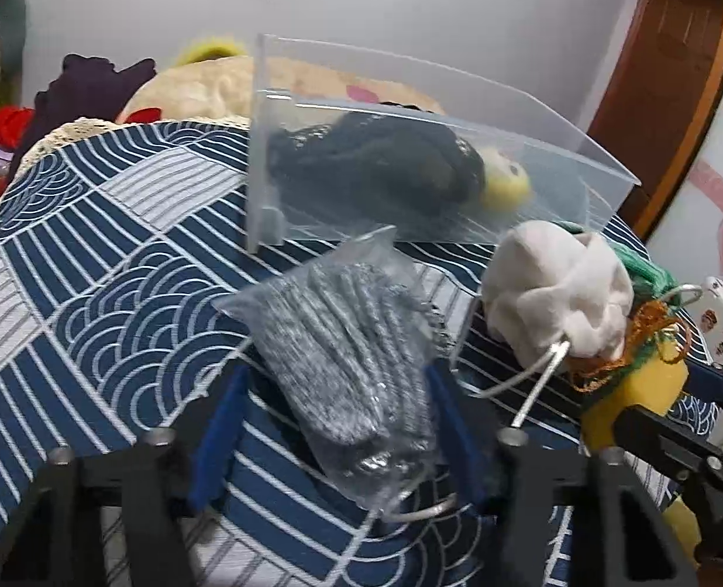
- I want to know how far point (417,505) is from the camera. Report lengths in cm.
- ~10.4 cm
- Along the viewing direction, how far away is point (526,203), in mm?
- ~183 mm
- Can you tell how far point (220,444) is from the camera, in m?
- ~0.078 m
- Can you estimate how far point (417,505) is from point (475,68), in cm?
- ~184.1 cm
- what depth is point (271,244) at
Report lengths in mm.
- ~167 mm
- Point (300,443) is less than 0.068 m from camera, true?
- no
